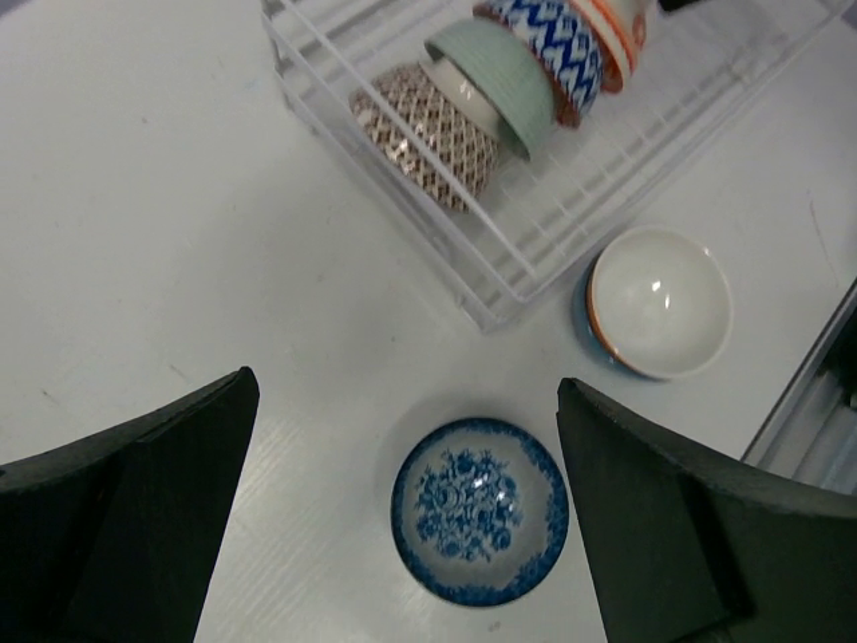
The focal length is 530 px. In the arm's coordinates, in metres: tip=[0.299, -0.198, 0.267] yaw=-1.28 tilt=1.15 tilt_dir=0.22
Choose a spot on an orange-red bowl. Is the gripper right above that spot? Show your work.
Orange-red bowl: pixel (609, 34)
Spot straight below the gripper: (372, 437)
Offset right in the image ≈ 0.149 m
Offset up in the image ≈ 0.267 m
Image right, in the arm's axes = (cos(yaw), sin(yaw)) = (cos(-1.28), sin(-1.28)) = (0.287, -0.958)
Image up, in the arm's axes = (-sin(yaw), cos(yaw)) = (0.958, 0.287)
Move = offset right × image right + offset up × image up = 0.149 × (0.287, -0.958) + 0.267 × (0.958, 0.287) = (0.299, -0.066) m
Target = tip + move = (0.299, -0.198) + (0.299, -0.066) = (0.598, -0.264) m
Distance to move = √(0.299² + (-0.066)²) = 0.306 m
Lined up (within 0.02 m)? 0.306 ≥ 0.02, so no
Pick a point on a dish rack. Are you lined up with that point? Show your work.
Dish rack: pixel (643, 148)
Spot straight below the gripper: (372, 437)
Offset right in the image ≈ 0.245 m
Offset up in the image ≈ 0.270 m
Image right, in the arm's axes = (cos(yaw), sin(yaw)) = (cos(-1.28), sin(-1.28)) = (0.287, -0.958)
Image up, in the arm's axes = (-sin(yaw), cos(yaw)) = (0.958, 0.287)
Move = offset right × image right + offset up × image up = 0.245 × (0.287, -0.958) + 0.270 × (0.958, 0.287) = (0.329, -0.157) m
Target = tip + move = (0.299, -0.198) + (0.329, -0.157) = (0.628, -0.355) m
Distance to move = √(0.329² + (-0.157)²) = 0.365 m
Lined up (within 0.02 m)? 0.365 ≥ 0.02, so no
